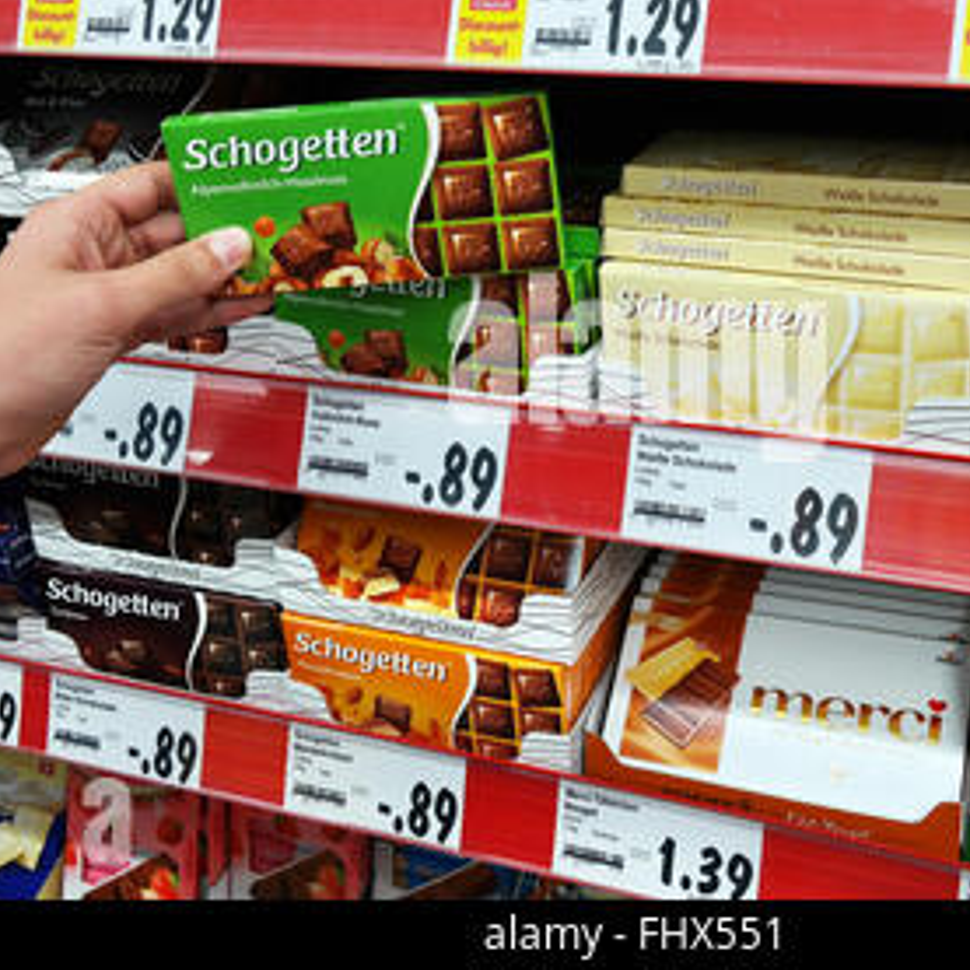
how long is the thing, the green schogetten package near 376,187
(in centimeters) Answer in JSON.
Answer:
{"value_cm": 14.6}
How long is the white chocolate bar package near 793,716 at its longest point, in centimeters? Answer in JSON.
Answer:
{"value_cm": 15.7}
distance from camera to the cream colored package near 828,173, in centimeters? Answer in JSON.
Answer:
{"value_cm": 61.8}
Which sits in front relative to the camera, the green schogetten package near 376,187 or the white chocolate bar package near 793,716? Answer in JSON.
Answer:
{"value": "green schogetten package"}
